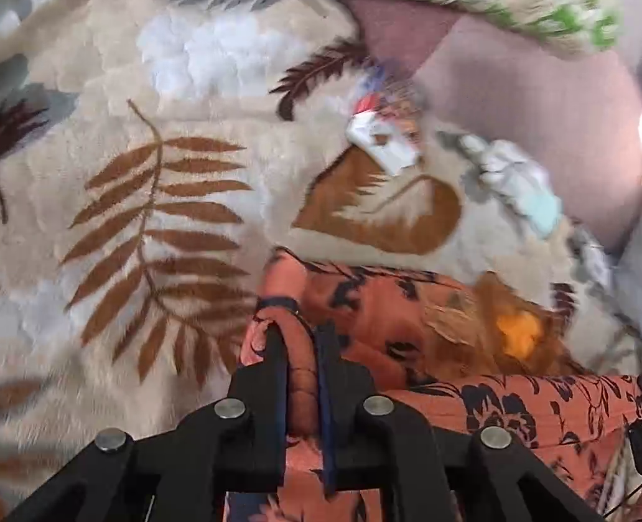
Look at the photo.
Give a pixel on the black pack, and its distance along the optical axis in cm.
can't see any black pack
